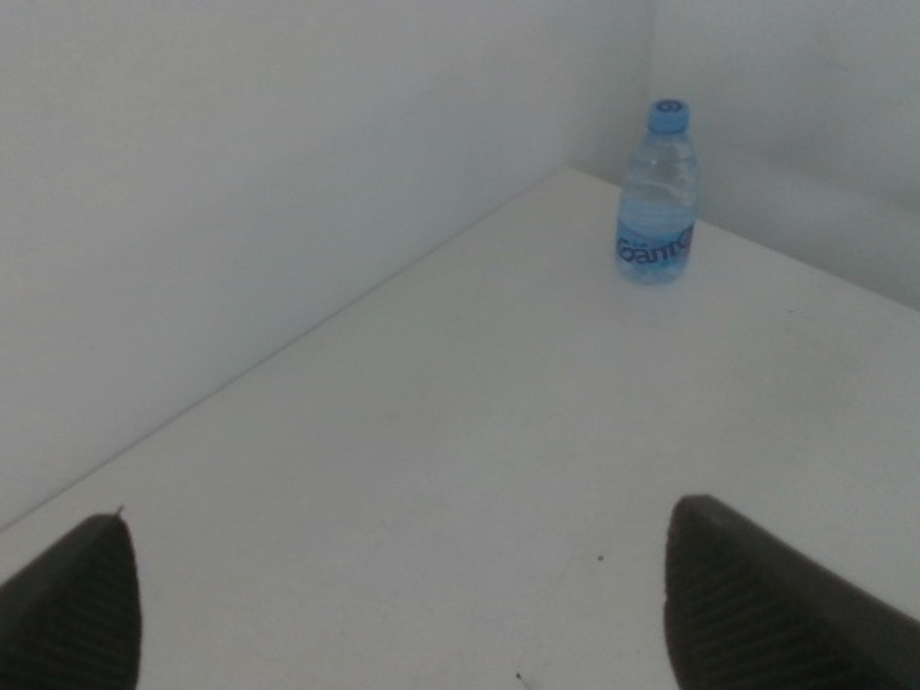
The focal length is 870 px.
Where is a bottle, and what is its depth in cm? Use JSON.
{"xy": [658, 200], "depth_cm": 72.2}
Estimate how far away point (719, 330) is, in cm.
71.5
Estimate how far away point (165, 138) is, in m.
0.597
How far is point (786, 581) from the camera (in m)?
0.091
